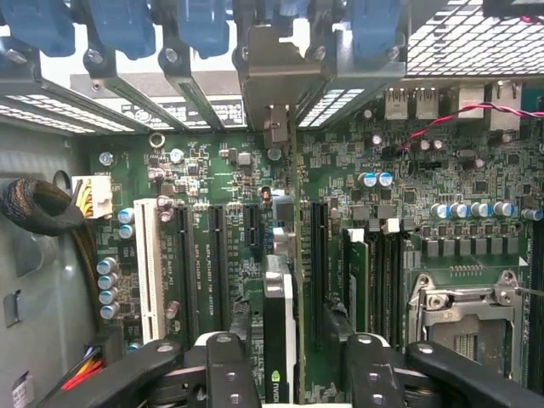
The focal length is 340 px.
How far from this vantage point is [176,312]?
207 millimetres

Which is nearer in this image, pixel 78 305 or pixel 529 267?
pixel 78 305

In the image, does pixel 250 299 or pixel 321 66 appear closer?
pixel 321 66

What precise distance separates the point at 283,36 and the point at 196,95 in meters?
0.039

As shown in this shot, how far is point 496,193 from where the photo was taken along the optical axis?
0.689 ft

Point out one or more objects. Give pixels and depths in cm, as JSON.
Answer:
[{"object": "gpu", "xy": [280, 322], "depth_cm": 13.1}, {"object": "CPU socket", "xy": [464, 319], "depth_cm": 21.4}]

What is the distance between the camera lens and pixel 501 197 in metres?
0.210

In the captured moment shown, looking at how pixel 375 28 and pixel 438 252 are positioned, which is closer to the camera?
pixel 375 28

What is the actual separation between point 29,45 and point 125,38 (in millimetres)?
30

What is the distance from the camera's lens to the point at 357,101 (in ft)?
0.419

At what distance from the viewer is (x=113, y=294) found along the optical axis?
200 mm

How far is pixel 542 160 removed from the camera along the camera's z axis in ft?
0.688

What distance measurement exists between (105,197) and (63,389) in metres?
0.099

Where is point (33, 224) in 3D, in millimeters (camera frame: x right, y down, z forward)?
(-100, 7, 139)

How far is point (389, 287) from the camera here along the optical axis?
211 millimetres

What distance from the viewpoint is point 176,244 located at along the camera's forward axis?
0.202 meters

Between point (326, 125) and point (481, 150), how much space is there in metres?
0.102

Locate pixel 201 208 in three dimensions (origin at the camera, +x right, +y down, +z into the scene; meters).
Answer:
(-0.043, 0.000, 0.204)
